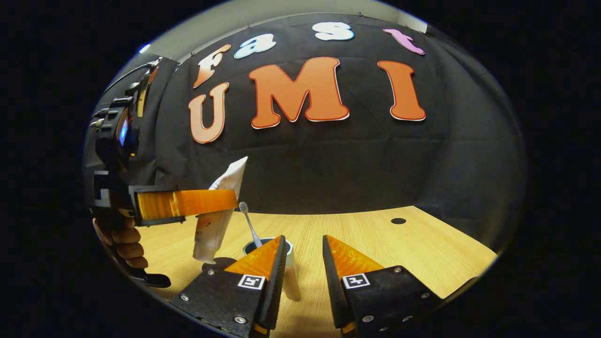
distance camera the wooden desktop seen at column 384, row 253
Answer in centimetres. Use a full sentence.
The distance from the camera to the wooden desktop seen at column 384, row 253 comes out to 33.3 centimeters.
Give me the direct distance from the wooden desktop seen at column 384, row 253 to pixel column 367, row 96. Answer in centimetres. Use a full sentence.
A straight line from the wooden desktop seen at column 384, row 253 to pixel column 367, row 96 would be 68.7 centimeters long.
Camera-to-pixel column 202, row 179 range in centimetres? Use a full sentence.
The estimated depth of pixel column 202, row 179 from the camera is 73.3 centimeters.
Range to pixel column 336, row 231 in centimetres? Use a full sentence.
Pixel column 336, row 231 appears at a camera distance of 52.7 centimeters.
